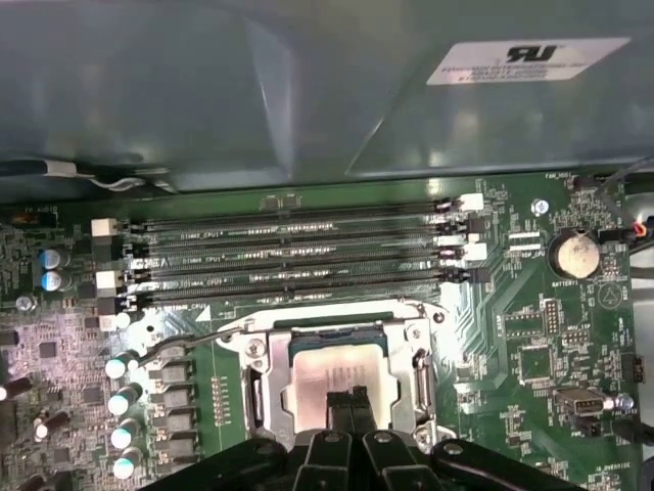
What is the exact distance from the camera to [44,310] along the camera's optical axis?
0.17 metres

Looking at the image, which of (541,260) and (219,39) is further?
(541,260)

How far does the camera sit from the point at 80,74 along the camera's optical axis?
2.79 inches

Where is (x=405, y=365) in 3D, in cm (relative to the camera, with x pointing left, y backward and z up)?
(-3.5, -17.5, -5.0)

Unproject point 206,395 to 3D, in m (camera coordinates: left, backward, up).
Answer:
(0.051, -0.175, -0.063)

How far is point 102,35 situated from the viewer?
6.0cm

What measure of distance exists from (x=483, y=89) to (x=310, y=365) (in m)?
0.13

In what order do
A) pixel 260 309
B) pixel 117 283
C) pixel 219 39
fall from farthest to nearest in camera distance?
pixel 260 309, pixel 117 283, pixel 219 39

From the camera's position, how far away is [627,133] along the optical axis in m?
0.13

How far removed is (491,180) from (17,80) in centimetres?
17.3

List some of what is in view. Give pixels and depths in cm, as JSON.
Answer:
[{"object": "motherboard", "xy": [531, 308], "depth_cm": 18.7}, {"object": "cpu cover", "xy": [268, 373], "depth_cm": 17.1}]

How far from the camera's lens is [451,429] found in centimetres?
18.4

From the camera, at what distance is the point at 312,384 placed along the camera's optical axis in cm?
17.1

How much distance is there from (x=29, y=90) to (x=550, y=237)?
0.20 meters

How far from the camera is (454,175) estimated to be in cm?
18.1

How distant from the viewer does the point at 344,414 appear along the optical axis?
0.13 m

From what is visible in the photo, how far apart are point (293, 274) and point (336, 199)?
3.8 cm

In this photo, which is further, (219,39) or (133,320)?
(133,320)
